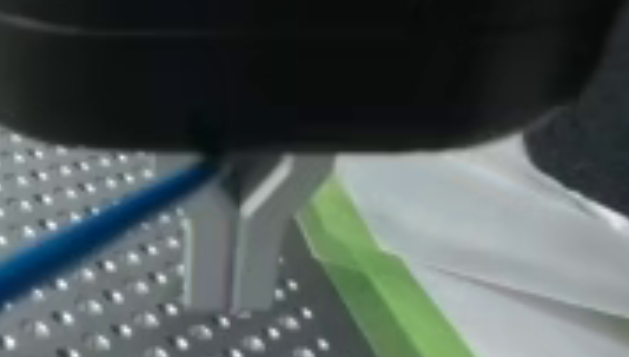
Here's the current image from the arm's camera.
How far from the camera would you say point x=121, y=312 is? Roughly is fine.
Close to 14 in.
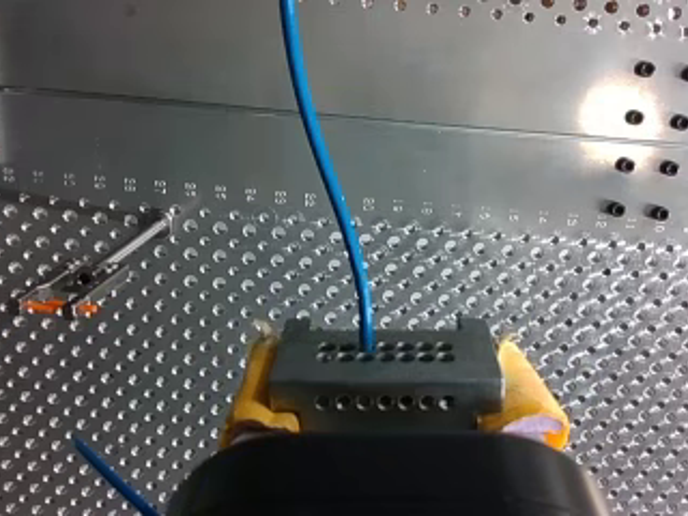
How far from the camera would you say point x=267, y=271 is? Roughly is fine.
Close to 18 in.
